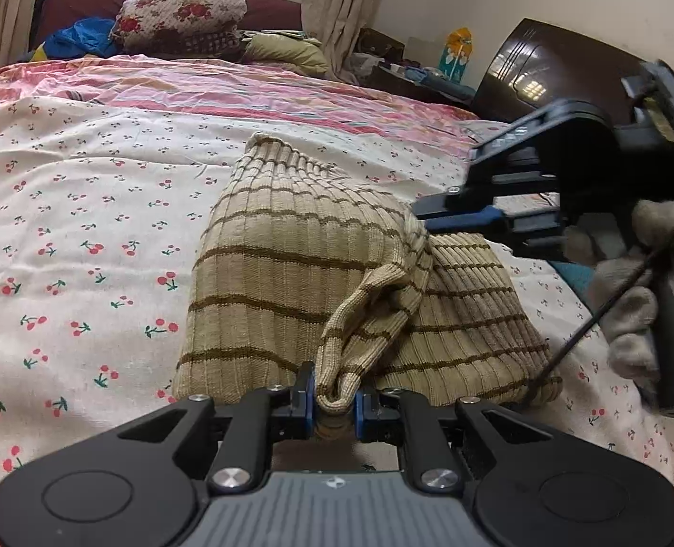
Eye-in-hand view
**Question:** Locate a glossy dark wooden headboard and estimate the distance from the camera (inches).
**Answer:** x=531, y=73, 45.7 inches

**Question:** Any idea how far the sweater near x=283, y=269 is from point x=61, y=364, in inches?
**Answer:** Just about 4.8 inches.

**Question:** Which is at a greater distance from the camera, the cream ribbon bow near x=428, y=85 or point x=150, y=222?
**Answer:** I don't see a cream ribbon bow.

